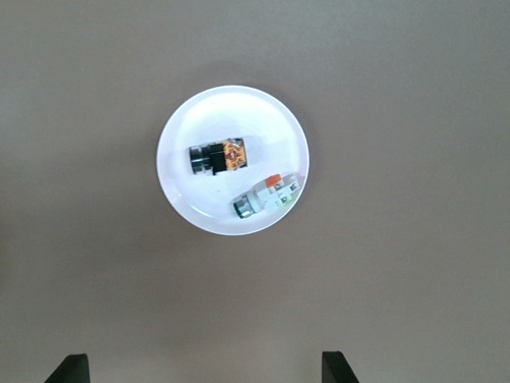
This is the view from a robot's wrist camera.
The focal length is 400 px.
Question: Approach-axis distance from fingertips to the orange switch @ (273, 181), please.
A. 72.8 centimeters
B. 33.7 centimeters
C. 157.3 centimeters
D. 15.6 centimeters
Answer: B. 33.7 centimeters

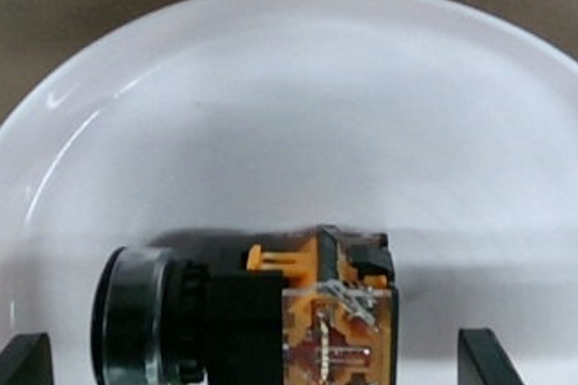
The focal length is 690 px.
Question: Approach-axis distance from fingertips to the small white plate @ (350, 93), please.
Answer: 0.8 centimeters

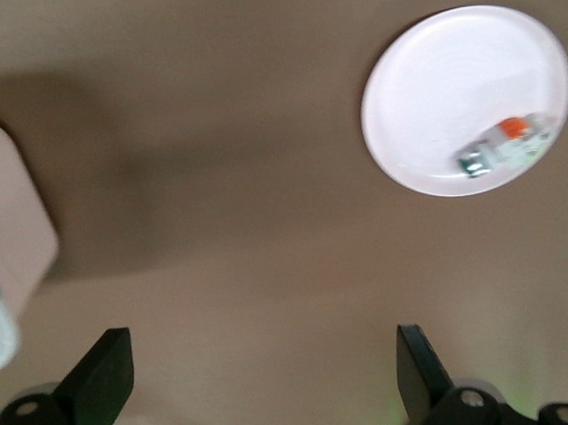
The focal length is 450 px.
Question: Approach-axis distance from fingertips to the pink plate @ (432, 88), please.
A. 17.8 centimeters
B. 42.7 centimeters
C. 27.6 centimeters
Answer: C. 27.6 centimeters

